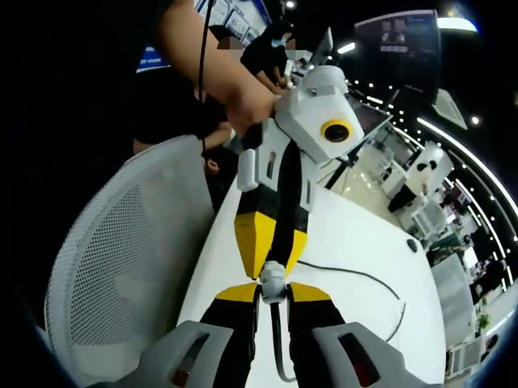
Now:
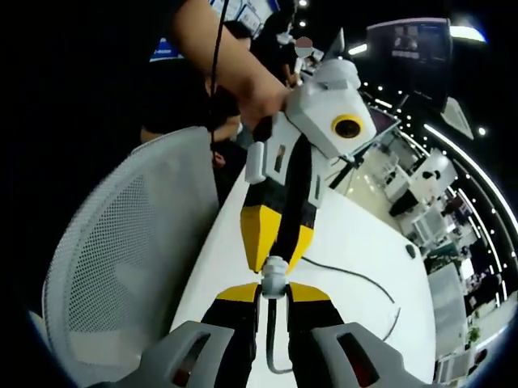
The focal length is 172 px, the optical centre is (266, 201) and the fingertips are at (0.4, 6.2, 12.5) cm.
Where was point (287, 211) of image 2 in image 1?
[281, 216]
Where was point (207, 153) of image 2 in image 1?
[199, 162]
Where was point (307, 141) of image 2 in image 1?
[297, 146]
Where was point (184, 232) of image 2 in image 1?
[181, 241]
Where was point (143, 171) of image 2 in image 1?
[137, 182]
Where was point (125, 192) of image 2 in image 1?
[121, 202]
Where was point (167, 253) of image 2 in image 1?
[166, 263]
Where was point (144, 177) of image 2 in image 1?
[139, 187]
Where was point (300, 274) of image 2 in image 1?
[300, 276]
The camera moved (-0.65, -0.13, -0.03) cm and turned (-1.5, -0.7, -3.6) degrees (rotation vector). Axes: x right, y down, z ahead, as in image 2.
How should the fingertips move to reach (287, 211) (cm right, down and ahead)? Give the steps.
In image 1: (281, 216)
Lens distortion: small
Corrected for the turn = (281, 216) rotated by (1.5, 0.7, 3.6) degrees = (282, 212)
Parallax in x = 282 - 287 = -5 px, too small to triangulate
Depth ≈ 15.6 cm
Right of the camera = (x - centre x) × depth / focal length = (287 - 266) × 15.6 / 172 = 1.9 cm
Down from the camera = (y - centre y) × depth / focal length = (211 - 201) × 15.6 / 172 = 0.9 cm
Offset = (right, down, depth) - fingertips = (1.9, 0.9, 15.6) - (0.4, 6.2, 12.5) = (1.5, -5.3, 3.1) cm
Is that point where the fingertips would close? no
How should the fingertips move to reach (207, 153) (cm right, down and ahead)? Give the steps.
In image 1: (199, 162)
Lens distortion: small
Corrected for the turn = (199, 162) rotated by (1.5, 0.7, 3.6) degrees = (204, 153)
Parallax in x = 204 - 207 = -3 px, too small to triangulate
Depth ≈ 31.1 cm
Right of the camera ≈ -11.5 cm
Down from the camera ≈ -9.2 cm
Offset = (right, down, depth) - fingertips = (-11.5, -9.2, 31.1) - (0.4, 6.2, 12.5) = (-11.9, -15.4, 18.6) cm
Is that point where the fingertips would close? no
